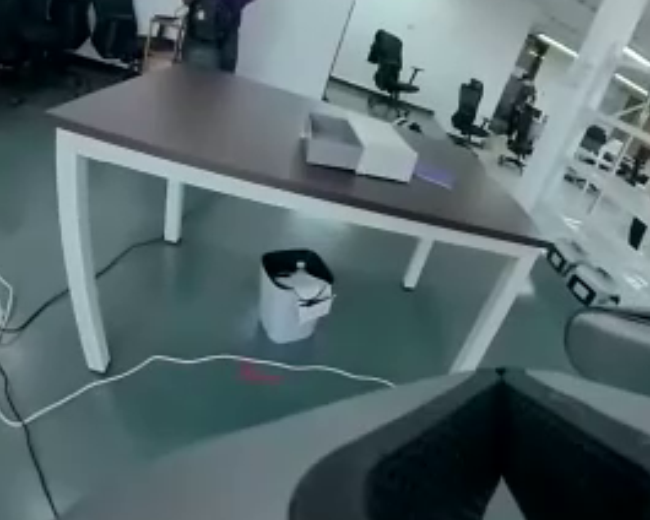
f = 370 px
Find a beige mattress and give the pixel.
not in this picture
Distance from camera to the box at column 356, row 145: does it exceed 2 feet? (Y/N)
Y
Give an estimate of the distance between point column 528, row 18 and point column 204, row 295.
~19.9 feet
